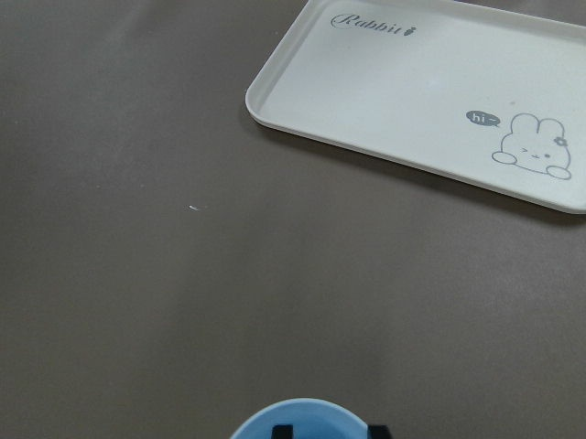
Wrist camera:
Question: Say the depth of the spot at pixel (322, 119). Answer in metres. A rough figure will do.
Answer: ~0.38 m

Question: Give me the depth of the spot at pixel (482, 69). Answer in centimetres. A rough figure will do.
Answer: ~40 cm

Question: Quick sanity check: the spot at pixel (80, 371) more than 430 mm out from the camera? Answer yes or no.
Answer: No

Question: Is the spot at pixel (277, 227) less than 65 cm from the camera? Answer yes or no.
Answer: Yes

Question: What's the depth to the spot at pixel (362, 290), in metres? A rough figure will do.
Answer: ~0.29 m

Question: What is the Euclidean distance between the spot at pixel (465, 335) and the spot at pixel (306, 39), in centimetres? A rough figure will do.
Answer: ~32 cm

